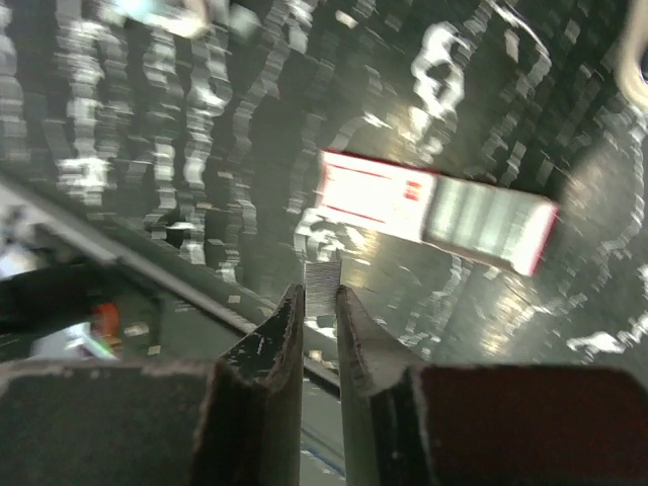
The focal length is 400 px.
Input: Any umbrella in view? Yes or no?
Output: no
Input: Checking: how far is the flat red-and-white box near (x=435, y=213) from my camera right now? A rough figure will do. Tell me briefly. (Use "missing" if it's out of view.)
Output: The distance between the lens and the flat red-and-white box near (x=435, y=213) is 220 millimeters.
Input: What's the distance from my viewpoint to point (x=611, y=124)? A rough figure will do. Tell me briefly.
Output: The z-distance from the camera to point (x=611, y=124) is 180 millimeters.
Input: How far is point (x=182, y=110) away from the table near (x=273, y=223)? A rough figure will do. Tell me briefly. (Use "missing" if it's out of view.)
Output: Point (x=182, y=110) and the table near (x=273, y=223) sit about 115 millimeters from each other.
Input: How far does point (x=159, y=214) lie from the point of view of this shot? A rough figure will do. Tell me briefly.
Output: Measured from the camera, point (x=159, y=214) is 341 millimeters away.
